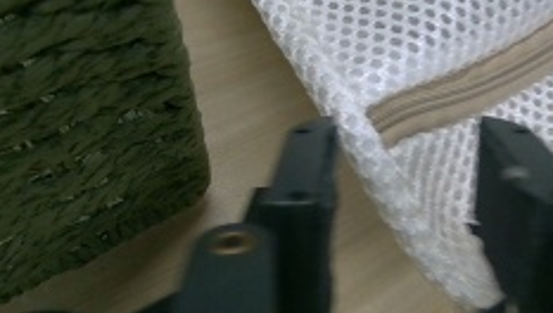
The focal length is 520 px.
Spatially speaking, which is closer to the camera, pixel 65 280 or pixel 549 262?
pixel 549 262

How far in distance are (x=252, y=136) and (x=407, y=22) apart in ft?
0.219

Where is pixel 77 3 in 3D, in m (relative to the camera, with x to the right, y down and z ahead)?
(-0.032, -0.025, 0.088)

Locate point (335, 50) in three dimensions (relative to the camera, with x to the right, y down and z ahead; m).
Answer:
(0.019, -0.034, 0.162)

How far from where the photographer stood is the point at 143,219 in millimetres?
160

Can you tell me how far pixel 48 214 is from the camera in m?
0.132

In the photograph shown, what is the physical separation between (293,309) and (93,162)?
0.217 feet

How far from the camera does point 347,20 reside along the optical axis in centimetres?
16.3

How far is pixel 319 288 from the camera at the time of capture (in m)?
0.081

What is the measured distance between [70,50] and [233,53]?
11.1 cm

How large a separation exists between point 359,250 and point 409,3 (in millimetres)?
83

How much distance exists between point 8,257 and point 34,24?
72 millimetres

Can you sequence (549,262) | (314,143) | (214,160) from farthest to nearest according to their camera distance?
(214,160) → (314,143) → (549,262)

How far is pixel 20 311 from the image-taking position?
0.156 m

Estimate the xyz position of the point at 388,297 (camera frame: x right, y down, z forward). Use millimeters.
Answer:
(35, 44, 162)

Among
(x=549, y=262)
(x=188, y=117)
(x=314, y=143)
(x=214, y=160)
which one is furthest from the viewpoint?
(x=214, y=160)

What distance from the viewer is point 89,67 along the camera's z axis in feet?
0.332

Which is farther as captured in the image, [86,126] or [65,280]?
[65,280]

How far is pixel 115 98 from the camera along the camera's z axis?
112mm

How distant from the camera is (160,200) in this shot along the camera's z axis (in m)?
0.156

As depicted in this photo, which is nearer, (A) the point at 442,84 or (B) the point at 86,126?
(B) the point at 86,126

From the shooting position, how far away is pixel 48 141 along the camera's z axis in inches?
4.40

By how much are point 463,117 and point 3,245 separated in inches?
4.96
